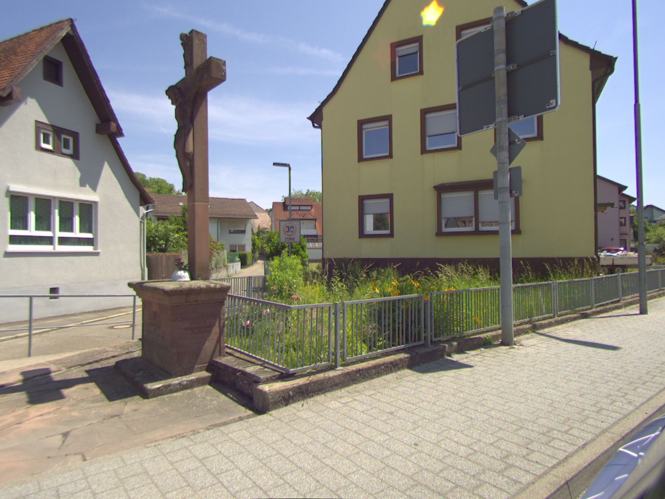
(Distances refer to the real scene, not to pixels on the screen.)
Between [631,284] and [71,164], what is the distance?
16.8m

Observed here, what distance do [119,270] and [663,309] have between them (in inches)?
637

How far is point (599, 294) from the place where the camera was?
31.3ft

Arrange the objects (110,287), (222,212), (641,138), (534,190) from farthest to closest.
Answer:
(222,212)
(110,287)
(534,190)
(641,138)

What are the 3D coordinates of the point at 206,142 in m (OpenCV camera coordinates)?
(-1.49, -1.22, 4.77)

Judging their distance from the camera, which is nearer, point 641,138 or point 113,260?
point 641,138

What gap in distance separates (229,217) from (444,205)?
1829 inches

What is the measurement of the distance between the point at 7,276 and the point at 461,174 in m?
14.5

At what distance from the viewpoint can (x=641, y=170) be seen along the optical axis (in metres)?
9.51

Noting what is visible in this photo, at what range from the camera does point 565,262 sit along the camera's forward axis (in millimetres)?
13187

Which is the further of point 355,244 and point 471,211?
point 355,244

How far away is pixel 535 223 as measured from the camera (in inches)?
533

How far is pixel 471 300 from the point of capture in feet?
22.1

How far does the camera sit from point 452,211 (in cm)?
1464

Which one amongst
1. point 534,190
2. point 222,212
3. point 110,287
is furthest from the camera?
point 222,212

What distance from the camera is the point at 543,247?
44.3 feet

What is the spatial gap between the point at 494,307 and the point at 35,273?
12709mm

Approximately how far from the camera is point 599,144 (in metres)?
13.0

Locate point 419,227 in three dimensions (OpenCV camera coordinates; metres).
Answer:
(3.11, -0.75, 15.12)

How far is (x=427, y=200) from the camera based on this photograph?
15.0m

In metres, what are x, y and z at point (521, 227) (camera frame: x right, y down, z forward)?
(5.97, -0.68, 13.58)

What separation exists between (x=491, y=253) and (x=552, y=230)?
1845mm
